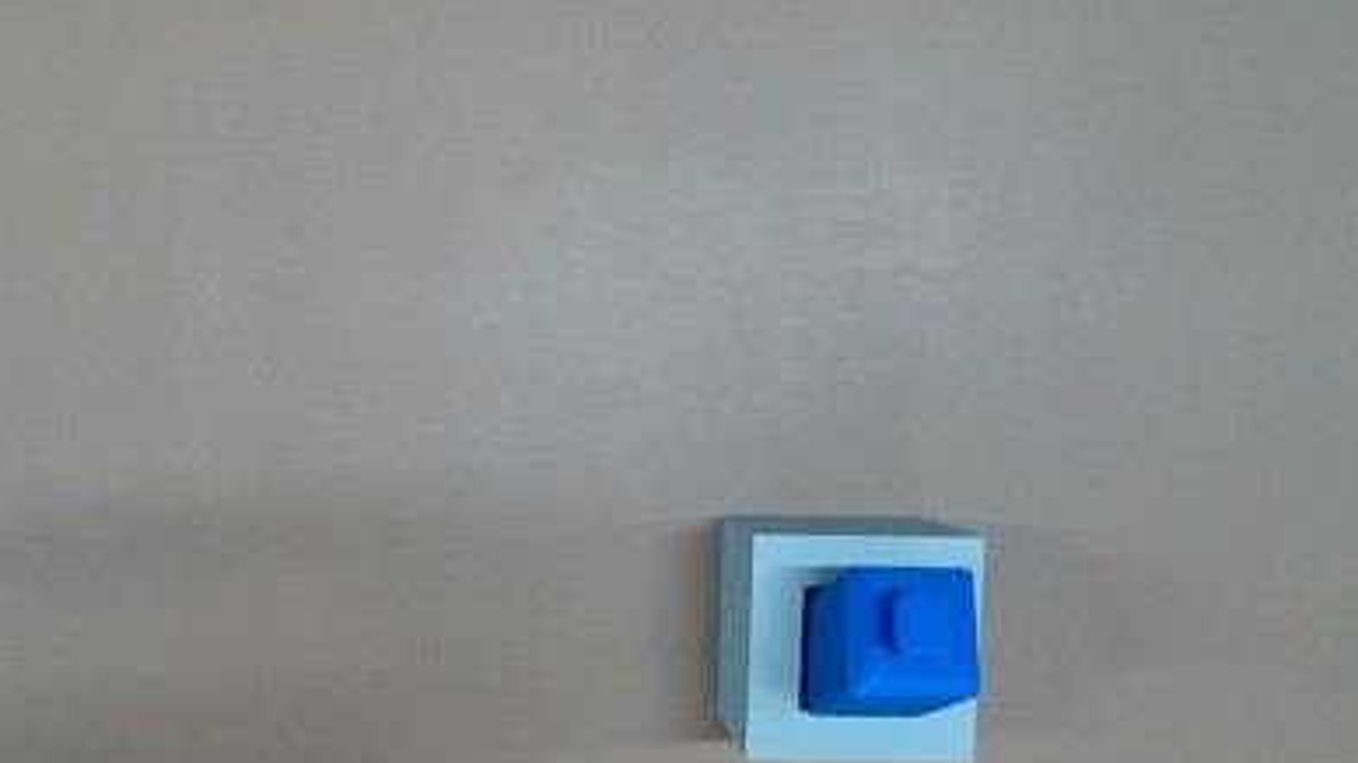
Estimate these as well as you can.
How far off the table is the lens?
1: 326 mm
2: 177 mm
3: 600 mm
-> 3
